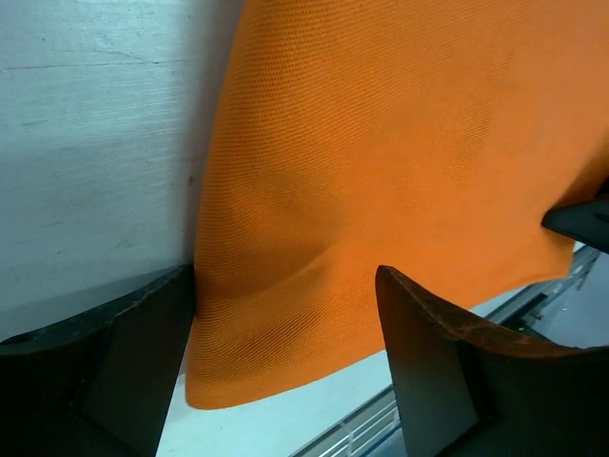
Need depth of the trousers at pixel column 381, row 171 from the camera. I need it in centimetres. 15.9
Which lies at a shorter distance from the camera: the surface at column 291, row 194 or the surface at column 507, row 246? surface at column 291, row 194
Between the surface at column 430, row 45 and the surface at column 225, row 126, which is nearer the lens? surface at column 225, row 126
Along the viewing direction, how far away is the surface at column 193, row 194 in centimetres? 13.3
How far do you reckon the trousers at pixel column 381, row 171 is from the surface at column 225, row 126 in centimetres? 7.3
Is the surface at column 137, row 236 more than 30 cm from where the picture was taken? Return a boolean. false
What's the camera's distance to the surface at column 118, row 190 in centimetres? 11.6
